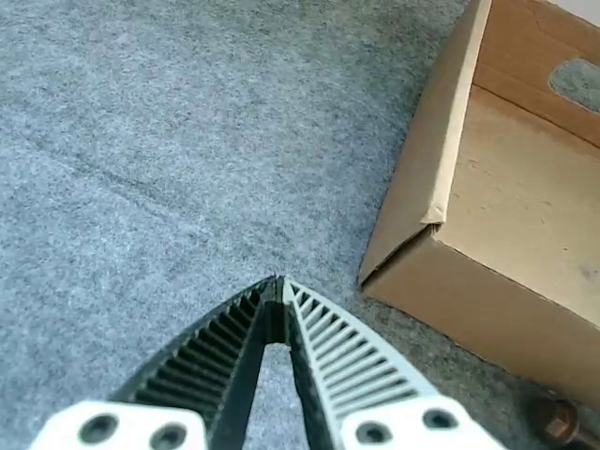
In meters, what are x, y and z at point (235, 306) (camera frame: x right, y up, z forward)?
(-0.015, -0.023, 0.113)

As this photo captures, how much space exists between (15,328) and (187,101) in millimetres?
130

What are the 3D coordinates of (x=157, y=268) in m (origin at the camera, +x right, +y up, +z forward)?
(-0.058, -0.020, 0.181)

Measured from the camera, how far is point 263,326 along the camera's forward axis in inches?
4.58

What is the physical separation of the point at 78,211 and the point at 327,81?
0.527ft

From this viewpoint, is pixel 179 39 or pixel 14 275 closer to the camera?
pixel 14 275

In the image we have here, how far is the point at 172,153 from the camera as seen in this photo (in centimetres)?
20.7

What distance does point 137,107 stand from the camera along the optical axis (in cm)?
21.3

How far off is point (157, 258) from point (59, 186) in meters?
0.053

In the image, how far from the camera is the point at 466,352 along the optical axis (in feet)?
0.689

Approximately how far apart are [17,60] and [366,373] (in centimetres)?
22.3

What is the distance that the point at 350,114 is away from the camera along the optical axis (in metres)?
0.255

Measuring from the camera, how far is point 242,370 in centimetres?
9.8

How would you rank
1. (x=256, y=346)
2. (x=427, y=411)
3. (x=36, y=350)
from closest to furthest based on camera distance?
(x=427, y=411) < (x=256, y=346) < (x=36, y=350)

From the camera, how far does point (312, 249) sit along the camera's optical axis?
8.13 inches

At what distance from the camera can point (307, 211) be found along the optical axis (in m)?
0.215

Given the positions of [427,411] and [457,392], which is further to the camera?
[457,392]

